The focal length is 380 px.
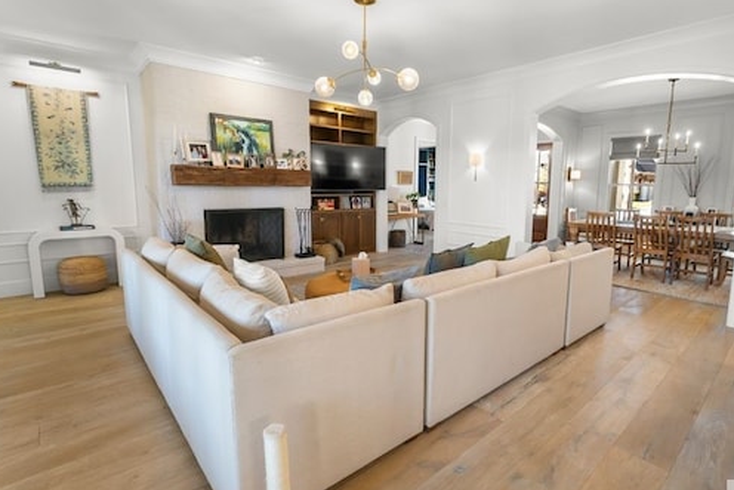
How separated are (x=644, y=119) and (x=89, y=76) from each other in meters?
8.79

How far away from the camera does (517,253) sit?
3462mm

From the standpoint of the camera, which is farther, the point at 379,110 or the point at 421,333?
the point at 379,110

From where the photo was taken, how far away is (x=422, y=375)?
1.95 meters

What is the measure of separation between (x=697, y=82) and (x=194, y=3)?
6.47m

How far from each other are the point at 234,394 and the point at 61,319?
3.50 metres

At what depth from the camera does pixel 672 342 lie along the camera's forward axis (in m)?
2.98

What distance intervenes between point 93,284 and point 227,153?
215 centimetres

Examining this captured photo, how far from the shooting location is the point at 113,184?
508 centimetres

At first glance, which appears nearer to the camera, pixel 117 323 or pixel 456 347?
pixel 456 347

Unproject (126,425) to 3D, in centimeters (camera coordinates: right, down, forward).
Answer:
(-129, 98, 227)

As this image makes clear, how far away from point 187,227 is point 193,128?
1.24m

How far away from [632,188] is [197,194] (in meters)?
7.93

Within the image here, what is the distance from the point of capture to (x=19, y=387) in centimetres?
269

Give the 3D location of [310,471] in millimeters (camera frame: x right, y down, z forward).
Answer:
(-217, 917, 1616)

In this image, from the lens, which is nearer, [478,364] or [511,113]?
[478,364]

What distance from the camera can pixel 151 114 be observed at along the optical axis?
4.72 metres

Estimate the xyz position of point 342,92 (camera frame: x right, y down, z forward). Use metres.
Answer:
(-0.37, -2.58, 6.29)

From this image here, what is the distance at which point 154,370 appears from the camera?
2.61 metres

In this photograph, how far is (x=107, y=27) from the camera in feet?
12.7

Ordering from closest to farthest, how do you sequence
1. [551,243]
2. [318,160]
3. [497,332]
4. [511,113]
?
[497,332], [551,243], [511,113], [318,160]

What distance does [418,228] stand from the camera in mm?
8896

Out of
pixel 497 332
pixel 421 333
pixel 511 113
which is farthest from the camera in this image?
pixel 511 113
